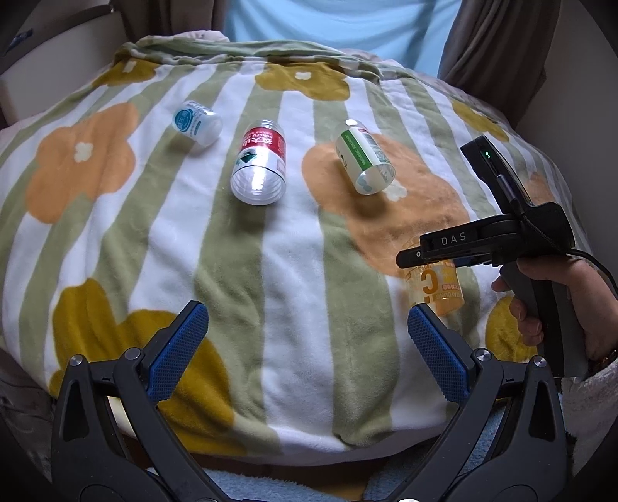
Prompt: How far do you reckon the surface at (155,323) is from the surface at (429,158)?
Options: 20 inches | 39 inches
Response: 20 inches

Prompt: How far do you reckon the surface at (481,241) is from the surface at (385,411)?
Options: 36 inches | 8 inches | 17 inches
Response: 8 inches

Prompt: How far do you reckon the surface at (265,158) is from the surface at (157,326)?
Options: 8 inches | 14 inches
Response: 8 inches

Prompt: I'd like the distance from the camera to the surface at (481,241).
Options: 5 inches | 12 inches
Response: 5 inches

